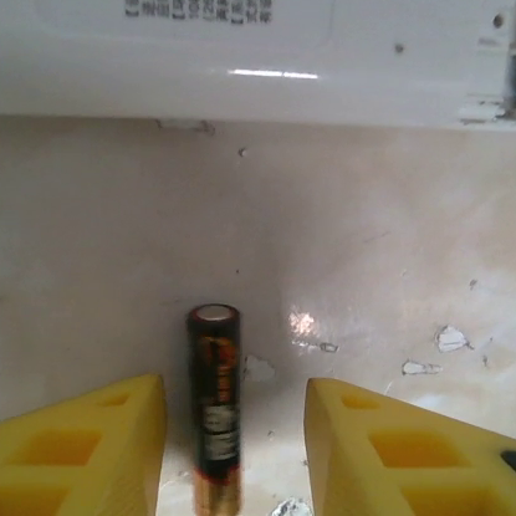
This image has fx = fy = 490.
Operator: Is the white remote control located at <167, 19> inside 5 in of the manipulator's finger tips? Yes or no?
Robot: yes
